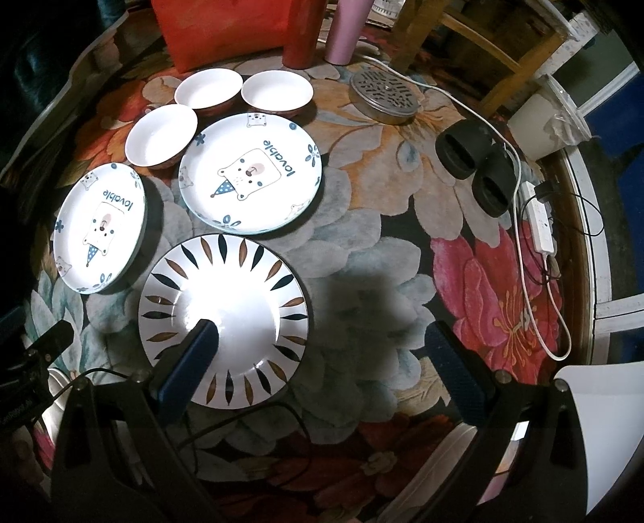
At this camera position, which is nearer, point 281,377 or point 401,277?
point 281,377

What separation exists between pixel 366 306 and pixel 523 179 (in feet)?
1.912

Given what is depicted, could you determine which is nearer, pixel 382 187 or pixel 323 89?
pixel 382 187

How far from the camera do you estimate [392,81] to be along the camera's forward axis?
0.387m

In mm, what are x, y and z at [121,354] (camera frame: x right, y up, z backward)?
(-258, -130, -230)

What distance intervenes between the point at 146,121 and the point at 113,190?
11.3 cm

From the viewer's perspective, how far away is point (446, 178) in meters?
0.394

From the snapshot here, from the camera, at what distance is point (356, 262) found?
32.2cm

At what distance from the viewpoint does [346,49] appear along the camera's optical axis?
37.4cm

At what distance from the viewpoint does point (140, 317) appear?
224 millimetres

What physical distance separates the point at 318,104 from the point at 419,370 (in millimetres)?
458

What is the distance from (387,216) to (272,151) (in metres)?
0.190

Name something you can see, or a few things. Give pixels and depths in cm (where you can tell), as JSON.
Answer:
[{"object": "bear plate", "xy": [100, 229]}, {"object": "round metal grate", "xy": [382, 94], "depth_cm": 36.8}, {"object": "leaf-patterned plate", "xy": [238, 290], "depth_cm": 28.2}, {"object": "wooden chair", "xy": [483, 40]}]

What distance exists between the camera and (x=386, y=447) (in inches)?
10.49

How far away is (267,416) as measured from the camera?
253 mm

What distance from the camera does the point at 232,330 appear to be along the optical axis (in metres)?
0.270

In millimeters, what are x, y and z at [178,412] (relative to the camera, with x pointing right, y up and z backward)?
(-50, -57, -66)

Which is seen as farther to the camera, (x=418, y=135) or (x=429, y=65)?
(x=429, y=65)
